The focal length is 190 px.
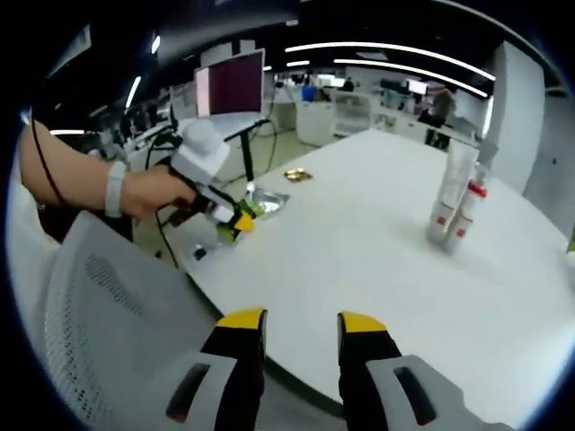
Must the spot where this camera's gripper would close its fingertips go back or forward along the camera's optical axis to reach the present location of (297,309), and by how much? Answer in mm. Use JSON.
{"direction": "forward", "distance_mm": 93}

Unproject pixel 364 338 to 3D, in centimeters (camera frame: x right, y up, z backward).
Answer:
(3.2, -5.5, -7.7)

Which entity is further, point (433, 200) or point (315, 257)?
point (433, 200)

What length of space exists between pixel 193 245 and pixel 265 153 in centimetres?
255.0

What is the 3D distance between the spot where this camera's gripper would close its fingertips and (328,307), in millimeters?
108

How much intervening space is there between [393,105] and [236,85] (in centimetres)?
445.4

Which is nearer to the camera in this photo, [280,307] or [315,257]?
[280,307]

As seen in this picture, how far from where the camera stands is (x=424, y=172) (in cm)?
53.2

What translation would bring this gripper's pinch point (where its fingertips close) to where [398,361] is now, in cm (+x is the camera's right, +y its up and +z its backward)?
(2.8, 0.1, 7.4)

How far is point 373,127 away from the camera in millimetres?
1650

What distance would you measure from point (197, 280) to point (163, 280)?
56mm

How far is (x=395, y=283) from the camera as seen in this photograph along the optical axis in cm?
24.0

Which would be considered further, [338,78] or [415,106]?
[338,78]

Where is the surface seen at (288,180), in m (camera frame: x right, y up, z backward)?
(-0.027, 0.114, -0.472)

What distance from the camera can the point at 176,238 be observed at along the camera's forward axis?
31.8 cm

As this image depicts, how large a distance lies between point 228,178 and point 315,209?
1816 millimetres

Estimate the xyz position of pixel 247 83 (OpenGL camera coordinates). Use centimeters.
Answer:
(-16.6, 45.0, -46.7)

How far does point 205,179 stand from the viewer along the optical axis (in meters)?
0.225

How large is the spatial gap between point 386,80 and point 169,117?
184.58 inches

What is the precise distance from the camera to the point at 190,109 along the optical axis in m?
3.000

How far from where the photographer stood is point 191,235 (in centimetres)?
32.4

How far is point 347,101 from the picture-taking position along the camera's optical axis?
1.579 meters

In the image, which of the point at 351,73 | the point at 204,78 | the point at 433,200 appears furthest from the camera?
the point at 351,73

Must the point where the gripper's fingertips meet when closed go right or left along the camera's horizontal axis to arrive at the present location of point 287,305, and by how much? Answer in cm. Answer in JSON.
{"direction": "left", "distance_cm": 2.7}

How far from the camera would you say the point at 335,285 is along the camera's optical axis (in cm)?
24.5

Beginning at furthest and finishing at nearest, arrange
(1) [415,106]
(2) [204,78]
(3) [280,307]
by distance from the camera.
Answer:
(1) [415,106] → (2) [204,78] → (3) [280,307]

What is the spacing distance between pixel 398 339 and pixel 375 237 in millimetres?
179
